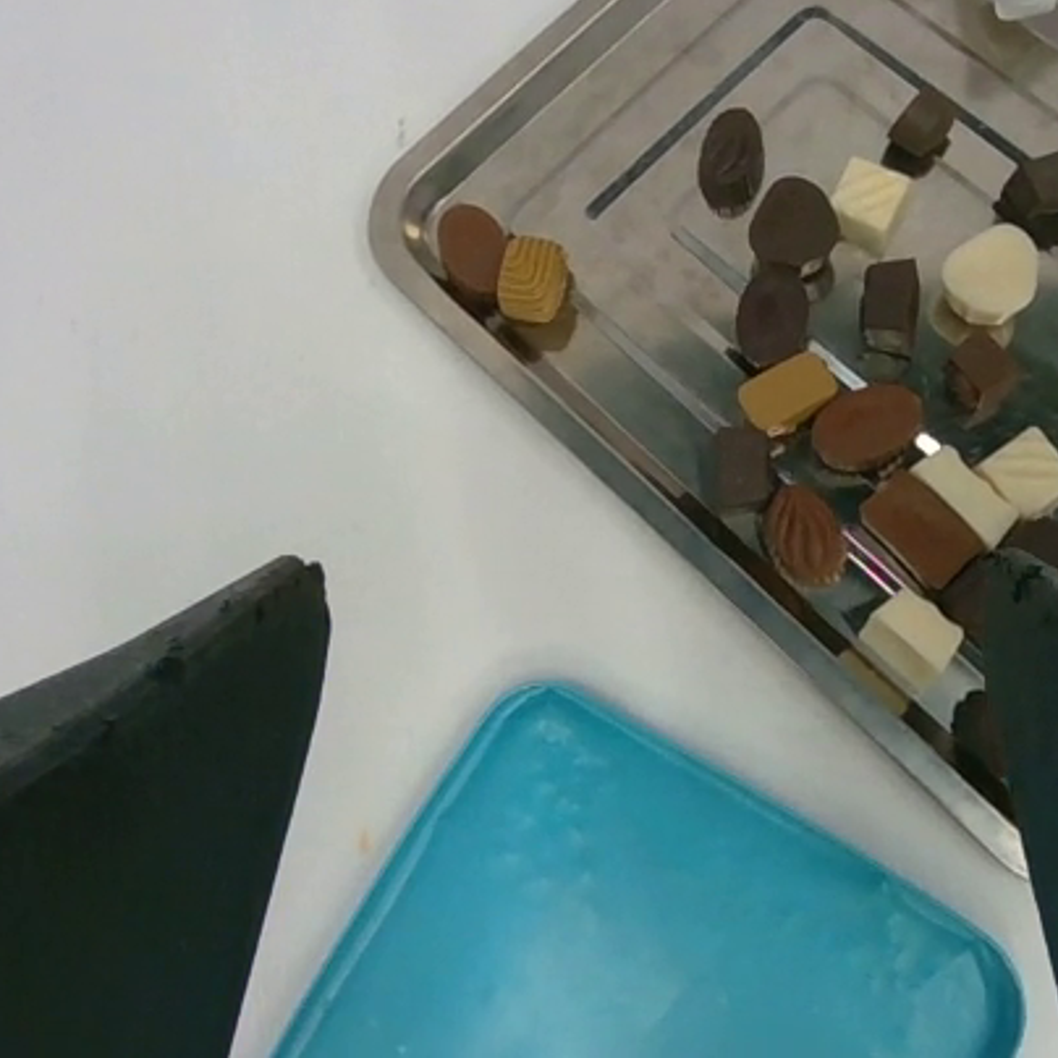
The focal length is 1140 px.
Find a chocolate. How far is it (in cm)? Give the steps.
Pixel: (734, 134)
Opposite edges: (730, 108), (730, 216)
Apparent span = 216 - 108 = 108 px
True span ≈ 3.9 cm
Distance from the camera = focal length * true span / apparent span = 1140 * 3.9 / 108 = 41.2 cm
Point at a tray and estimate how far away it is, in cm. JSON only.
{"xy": [797, 3], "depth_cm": 44.1}
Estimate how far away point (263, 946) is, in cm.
35.4
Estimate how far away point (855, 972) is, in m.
0.34
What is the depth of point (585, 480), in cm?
39.1
